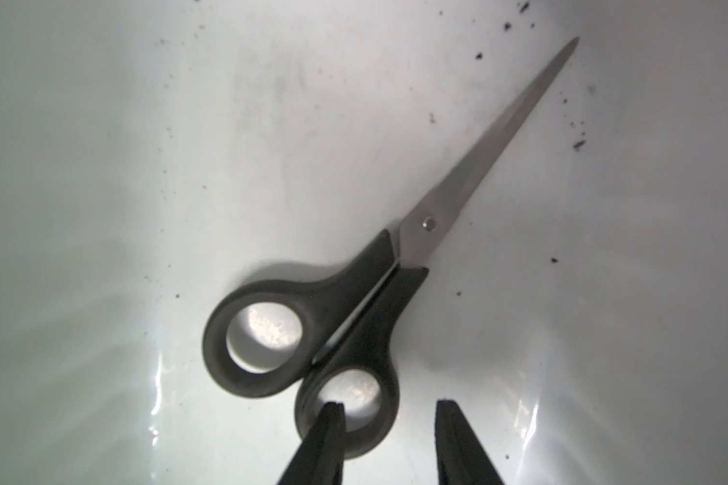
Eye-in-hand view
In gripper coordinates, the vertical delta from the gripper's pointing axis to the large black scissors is 3.5 centimeters up.
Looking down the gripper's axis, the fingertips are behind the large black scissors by 2.3 centimeters.
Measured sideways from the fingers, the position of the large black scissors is 0.3 centimeters to the right.
